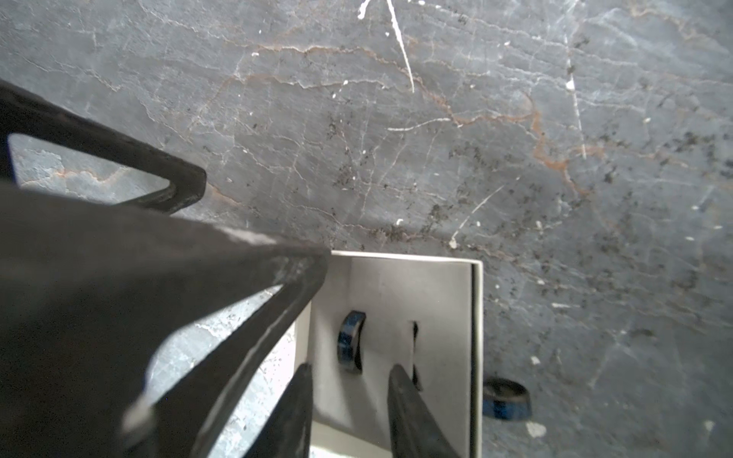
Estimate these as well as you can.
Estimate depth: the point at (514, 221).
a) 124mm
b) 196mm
a

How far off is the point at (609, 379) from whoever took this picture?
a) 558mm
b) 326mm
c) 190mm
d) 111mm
d

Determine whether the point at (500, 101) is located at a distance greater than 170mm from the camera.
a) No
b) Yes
a

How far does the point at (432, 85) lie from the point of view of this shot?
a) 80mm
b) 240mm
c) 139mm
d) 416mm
c

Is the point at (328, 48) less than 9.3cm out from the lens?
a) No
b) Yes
a

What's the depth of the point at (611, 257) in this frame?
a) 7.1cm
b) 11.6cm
b

